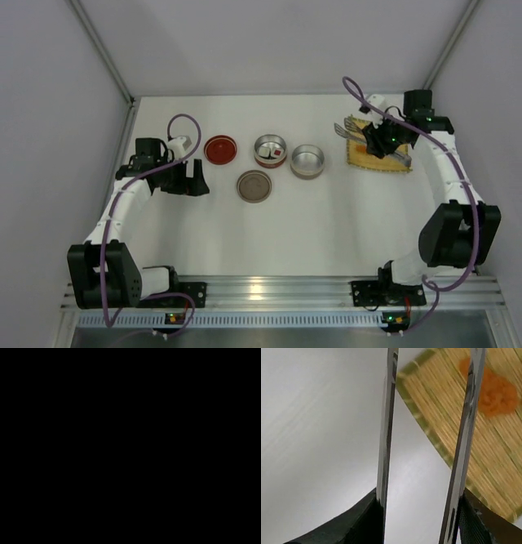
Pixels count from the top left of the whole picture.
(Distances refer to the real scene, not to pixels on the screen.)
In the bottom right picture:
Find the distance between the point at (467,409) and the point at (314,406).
15.8 centimetres
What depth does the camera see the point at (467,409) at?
29.3 centimetres
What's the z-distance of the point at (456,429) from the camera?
29.6 centimetres
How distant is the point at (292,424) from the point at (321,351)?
7.9 centimetres
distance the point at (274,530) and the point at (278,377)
16.3 centimetres
